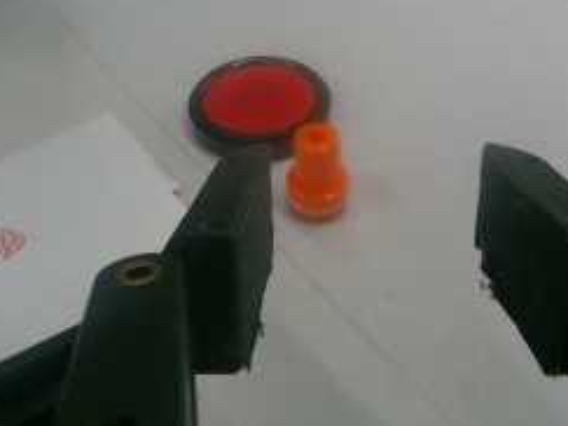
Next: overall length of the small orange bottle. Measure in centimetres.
4.0

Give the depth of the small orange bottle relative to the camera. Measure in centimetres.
19.6

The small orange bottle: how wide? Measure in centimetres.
2.3

